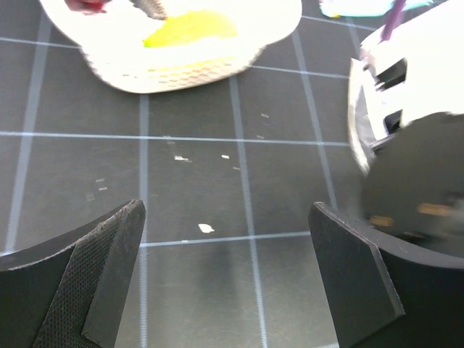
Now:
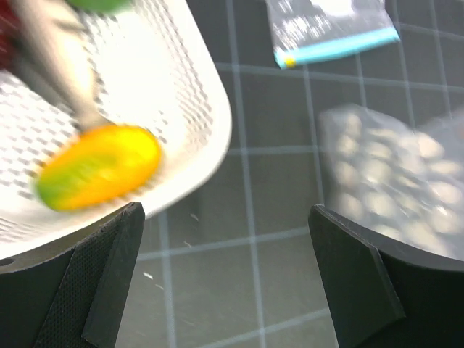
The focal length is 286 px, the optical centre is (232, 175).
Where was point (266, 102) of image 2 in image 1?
[318, 39]
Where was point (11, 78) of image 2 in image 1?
out of view
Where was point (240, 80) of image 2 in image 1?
hidden
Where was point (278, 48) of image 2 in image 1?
[323, 1]
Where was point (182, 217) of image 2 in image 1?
[252, 113]
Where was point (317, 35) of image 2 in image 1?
out of view
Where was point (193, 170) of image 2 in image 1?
[271, 29]
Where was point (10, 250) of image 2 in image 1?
[129, 51]
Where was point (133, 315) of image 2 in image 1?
[210, 189]
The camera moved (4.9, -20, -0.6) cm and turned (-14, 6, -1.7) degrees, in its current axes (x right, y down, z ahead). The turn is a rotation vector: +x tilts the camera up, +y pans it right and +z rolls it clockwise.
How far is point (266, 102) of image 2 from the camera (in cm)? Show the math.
In image 1: (318, 39)
Lens distortion: small
With the camera's turn undone = (318, 39) rotated by (14, -6, 1.7) degrees = (303, -51)
Parallax in y = -51 - 102 = -153 px
Pixels from centre = -51 - 175 = -226 px
Depth = (focal length · move down - pixels from centre · move ahead) / parallax = (286 · (-20) - (-226) · (-0.6)) / (-153) = (-5720 - 135.6) / (-153) = -5855.6 / (-153) = 38.3 cm
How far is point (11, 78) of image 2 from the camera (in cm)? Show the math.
In image 1: out of view, so can't triangulate
Estimated depth ≈ 26.5 cm
